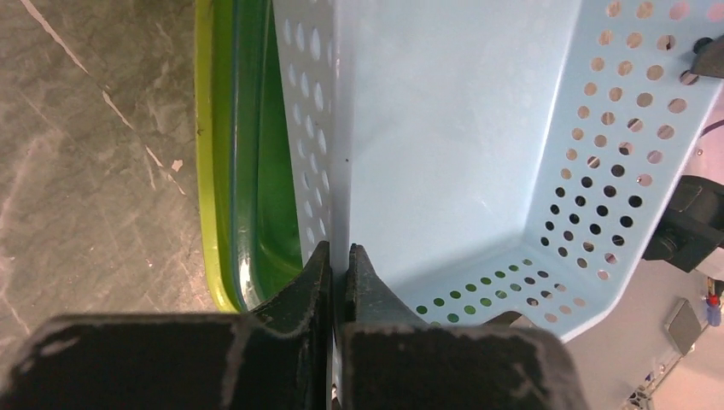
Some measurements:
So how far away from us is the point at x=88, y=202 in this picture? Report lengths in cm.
24.4
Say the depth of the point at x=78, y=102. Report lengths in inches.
9.1
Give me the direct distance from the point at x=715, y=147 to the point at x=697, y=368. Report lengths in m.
0.535
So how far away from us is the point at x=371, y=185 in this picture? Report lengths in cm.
20.7
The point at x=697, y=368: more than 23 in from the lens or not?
Yes
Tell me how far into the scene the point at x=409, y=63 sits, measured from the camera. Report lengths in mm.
185
